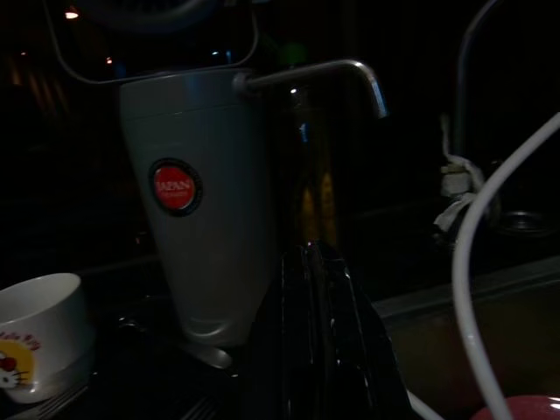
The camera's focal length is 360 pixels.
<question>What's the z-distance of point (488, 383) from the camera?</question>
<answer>0.225 m</answer>
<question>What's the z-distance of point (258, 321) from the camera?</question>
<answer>0.076 m</answer>
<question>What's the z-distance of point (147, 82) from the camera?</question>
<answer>0.265 m</answer>
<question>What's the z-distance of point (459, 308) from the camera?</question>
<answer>0.251 m</answer>
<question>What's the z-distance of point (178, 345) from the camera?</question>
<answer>0.340 m</answer>
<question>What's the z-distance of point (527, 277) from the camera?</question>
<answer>0.412 m</answer>
